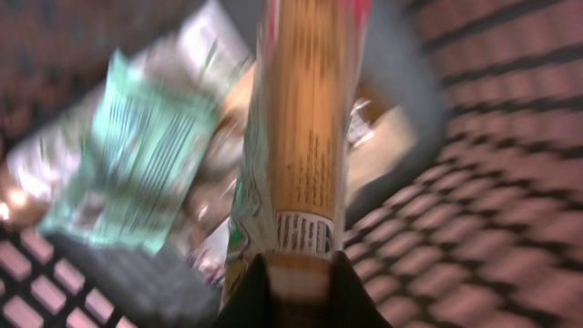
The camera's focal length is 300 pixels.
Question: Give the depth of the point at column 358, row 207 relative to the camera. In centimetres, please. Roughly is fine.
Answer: 29cm

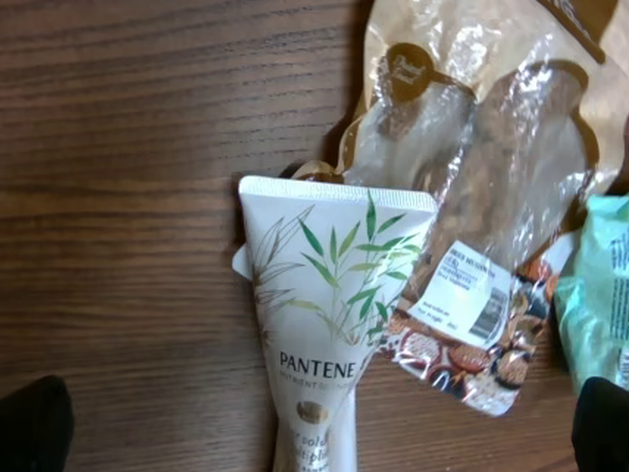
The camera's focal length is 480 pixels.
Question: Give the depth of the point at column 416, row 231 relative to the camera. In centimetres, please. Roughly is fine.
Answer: 19cm

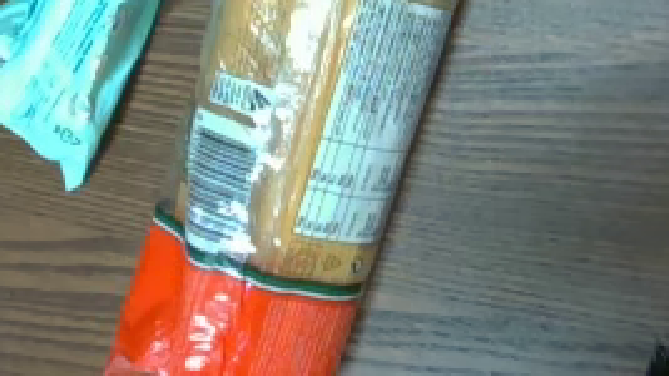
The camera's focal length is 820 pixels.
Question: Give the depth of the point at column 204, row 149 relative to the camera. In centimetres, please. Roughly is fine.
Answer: 26cm

